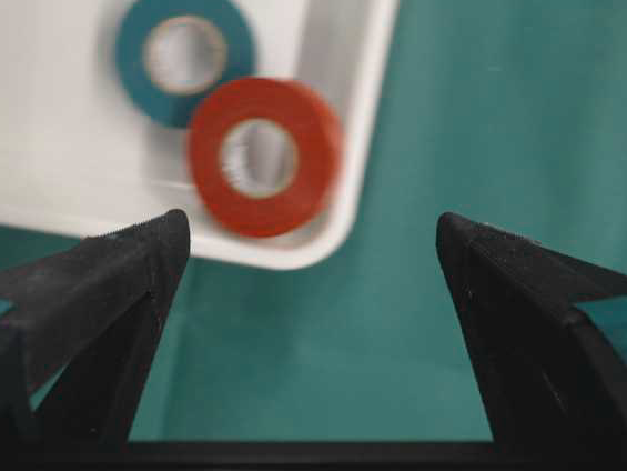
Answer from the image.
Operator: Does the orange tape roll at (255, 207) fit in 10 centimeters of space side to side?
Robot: yes
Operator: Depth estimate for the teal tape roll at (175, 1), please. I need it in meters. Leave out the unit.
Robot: 0.339
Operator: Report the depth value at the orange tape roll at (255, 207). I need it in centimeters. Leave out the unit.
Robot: 32.7
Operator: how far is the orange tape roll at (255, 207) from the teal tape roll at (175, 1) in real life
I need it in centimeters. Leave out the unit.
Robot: 10.7
